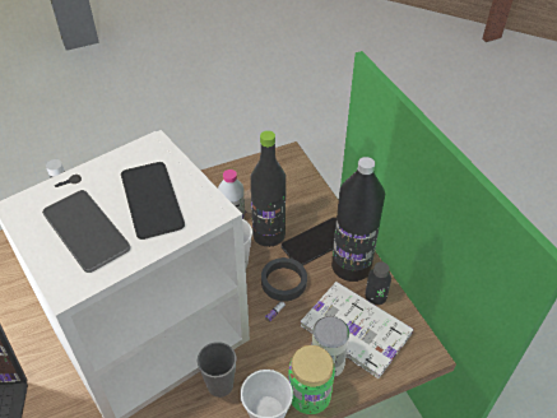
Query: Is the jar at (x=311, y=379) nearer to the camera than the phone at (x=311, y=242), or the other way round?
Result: The jar
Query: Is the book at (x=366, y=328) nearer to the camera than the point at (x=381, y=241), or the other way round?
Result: The book at (x=366, y=328)
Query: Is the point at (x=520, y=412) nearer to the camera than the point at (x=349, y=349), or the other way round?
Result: The point at (x=349, y=349)
